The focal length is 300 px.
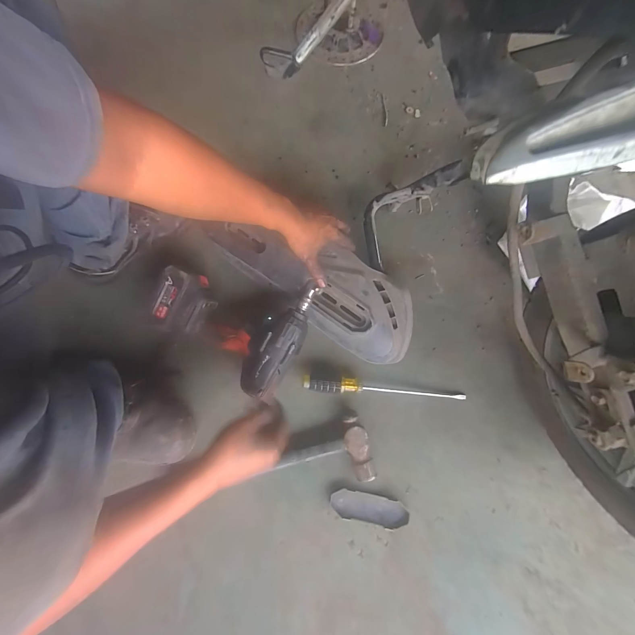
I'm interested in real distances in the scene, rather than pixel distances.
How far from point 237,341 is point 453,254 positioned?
457 millimetres

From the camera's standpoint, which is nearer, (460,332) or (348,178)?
(460,332)

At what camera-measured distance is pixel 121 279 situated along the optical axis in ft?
1.951

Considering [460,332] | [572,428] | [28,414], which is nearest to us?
[28,414]

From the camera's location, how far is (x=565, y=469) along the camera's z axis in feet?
1.707

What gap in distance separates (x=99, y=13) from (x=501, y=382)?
47.60 inches

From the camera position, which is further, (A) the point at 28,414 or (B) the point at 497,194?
(B) the point at 497,194

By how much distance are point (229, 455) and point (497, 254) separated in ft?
1.993

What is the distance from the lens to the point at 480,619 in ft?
1.570

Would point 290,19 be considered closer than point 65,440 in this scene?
No

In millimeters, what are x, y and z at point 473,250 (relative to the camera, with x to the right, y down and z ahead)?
(318, -138, 617)

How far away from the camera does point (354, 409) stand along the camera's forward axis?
532 millimetres

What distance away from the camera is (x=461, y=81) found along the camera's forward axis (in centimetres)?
36.6

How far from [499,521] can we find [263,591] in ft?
1.316

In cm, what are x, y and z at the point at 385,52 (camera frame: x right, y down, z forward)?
(16.4, -64.2, 73.1)

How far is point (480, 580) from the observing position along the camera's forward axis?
0.488m

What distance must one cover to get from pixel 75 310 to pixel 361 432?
1.859 feet

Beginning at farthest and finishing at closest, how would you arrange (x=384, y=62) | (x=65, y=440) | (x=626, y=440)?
(x=384, y=62), (x=626, y=440), (x=65, y=440)

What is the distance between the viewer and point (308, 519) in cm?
50.3

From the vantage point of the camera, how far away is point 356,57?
0.733 metres

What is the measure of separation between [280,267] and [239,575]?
51.2 centimetres

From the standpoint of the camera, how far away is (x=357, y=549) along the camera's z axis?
0.494 meters

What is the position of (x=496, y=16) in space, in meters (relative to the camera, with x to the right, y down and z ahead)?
(0.112, -0.189, 0.190)
